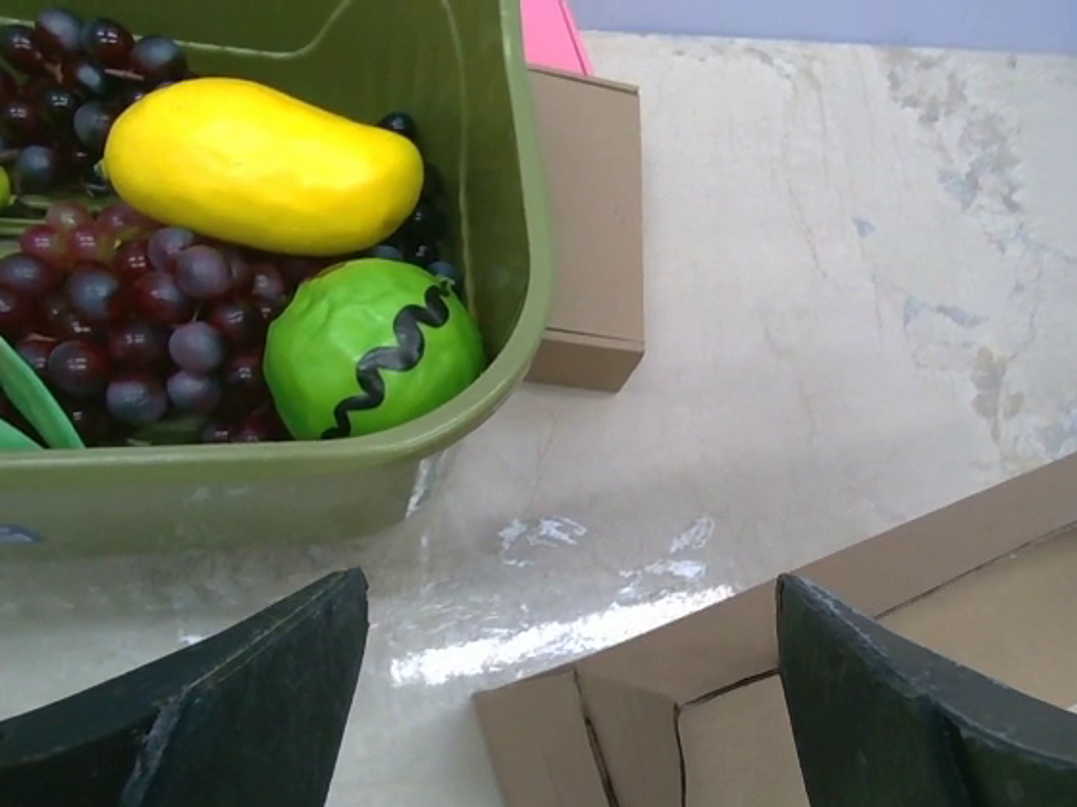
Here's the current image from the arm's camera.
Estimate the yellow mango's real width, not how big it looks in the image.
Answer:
The true width of the yellow mango is 0.063 m.
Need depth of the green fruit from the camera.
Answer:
Relative to the camera, the green fruit sits at a depth of 0.258 m.
